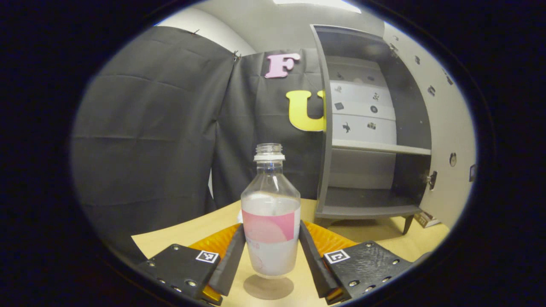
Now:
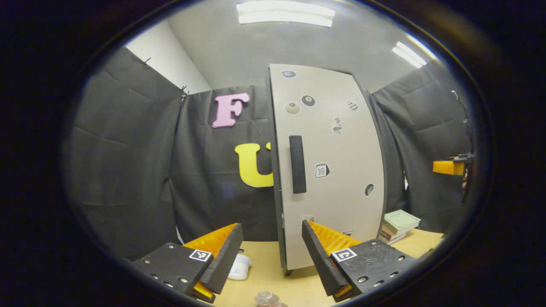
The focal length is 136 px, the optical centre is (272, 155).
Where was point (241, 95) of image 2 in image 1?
[292, 54]
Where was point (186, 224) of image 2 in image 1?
[222, 165]
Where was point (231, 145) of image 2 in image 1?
[282, 92]
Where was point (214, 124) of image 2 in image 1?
[267, 75]
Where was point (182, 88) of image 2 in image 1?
[234, 52]
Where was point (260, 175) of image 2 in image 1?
[310, 119]
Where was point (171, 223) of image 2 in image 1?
[207, 163]
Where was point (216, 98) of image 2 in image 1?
[269, 56]
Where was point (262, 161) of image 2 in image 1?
[312, 107]
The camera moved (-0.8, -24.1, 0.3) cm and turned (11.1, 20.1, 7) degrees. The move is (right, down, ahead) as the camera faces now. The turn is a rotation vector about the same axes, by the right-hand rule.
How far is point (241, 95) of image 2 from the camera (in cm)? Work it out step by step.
In image 1: (292, 54)
Lens distortion: too large to triangulate
Depth ≈ 102.3 cm
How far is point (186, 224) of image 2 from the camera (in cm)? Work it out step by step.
In image 1: (222, 165)
Lens distortion: too large to triangulate
Depth ≈ 74.6 cm
